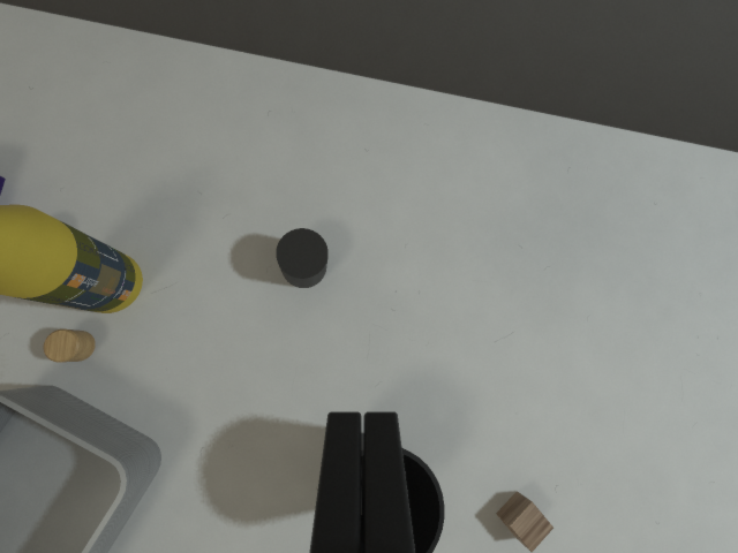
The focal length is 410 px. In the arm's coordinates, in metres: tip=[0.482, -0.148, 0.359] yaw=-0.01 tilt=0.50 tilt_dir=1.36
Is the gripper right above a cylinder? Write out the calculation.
Cylinder: at (302, 257)
Where the gripper would land: (328, 379)
Offset right in the image ≈ -0.024 m
Offset up in the image ≈ 0.098 m
Image right, in the arm's axes = (cos(yaw), sin(yaw)) = (cos(-0.01), sin(-0.01)) = (1.000, -0.010)
Image up, in the arm's axes = (-sin(yaw), cos(yaw)) = (0.010, 1.000)
Move = offset right × image right + offset up × image up = -0.024 × (1.000, -0.010) + 0.098 × (0.010, 1.000) = (-0.023, 0.098) m
Goal = tip + move = (0.482, -0.148) + (-0.023, 0.098) = (0.459, -0.050) m
Distance to move = √((-0.023)² + 0.098²) = 0.101 m
Lined up (within 0.02 m)? 0.101 ≥ 0.02, so no
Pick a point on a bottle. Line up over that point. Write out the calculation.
Bottle: at (62, 264)
Where the gripper would land: (328, 379)
Offset right in the image ≈ -0.163 m
Offset up in the image ≈ 0.074 m
Image right, in the arm's axes = (cos(yaw), sin(yaw)) = (cos(-0.01), sin(-0.01)) = (1.000, -0.010)
Image up, in the arm's axes = (-sin(yaw), cos(yaw)) = (0.010, 1.000)
Move = offset right × image right + offset up × image up = -0.163 × (1.000, -0.010) + 0.074 × (0.010, 1.000) = (-0.162, 0.076) m
Goal = tip + move = (0.482, -0.148) + (-0.162, 0.076) = (0.320, -0.072) m
Distance to move = √((-0.162)² + 0.076²) = 0.179 m
Lined up before moving (within 0.02 m)? 0.179 ≥ 0.02, so no
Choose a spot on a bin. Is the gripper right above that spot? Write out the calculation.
Bin: at (65, 475)
Where the gripper would land: (328, 379)
Offset right in the image ≈ -0.203 m
Offset up in the image ≈ -0.071 m
Image right, in the arm's axes = (cos(yaw), sin(yaw)) = (cos(-0.01), sin(-0.01)) = (1.000, -0.010)
Image up, in the arm's axes = (-sin(yaw), cos(yaw)) = (0.010, 1.000)
Move = offset right × image right + offset up × image up = -0.203 × (1.000, -0.010) + (-0.071) × (0.010, 1.000) = (-0.204, -0.069) m
Goal = tip + move = (0.482, -0.148) + (-0.204, -0.069) = (0.278, -0.217) m
Distance to move = √((-0.204)² + (-0.069)²) = 0.215 m
Lined up (within 0.02 m)? 0.215 ≥ 0.02, so no
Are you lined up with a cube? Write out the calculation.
Cube: at (525, 521)
Where the gripper would land: (328, 379)
Offset right in the image ≈ 0.161 m
Offset up in the image ≈ -0.111 m
Image right, in the arm's axes = (cos(yaw), sin(yaw)) = (cos(-0.01), sin(-0.01)) = (1.000, -0.010)
Image up, in the arm's axes = (-sin(yaw), cos(yaw)) = (0.010, 1.000)
Move = offset right × image right + offset up × image up = 0.161 × (1.000, -0.010) + (-0.111) × (0.010, 1.000) = (0.160, -0.113) m
Goal = tip + move = (0.482, -0.148) + (0.160, -0.113) = (0.642, -0.261) m
Distance to move = √(0.160² + (-0.113)²) = 0.196 m
Lined up (within 0.02 m)? 0.196 ≥ 0.02, so no
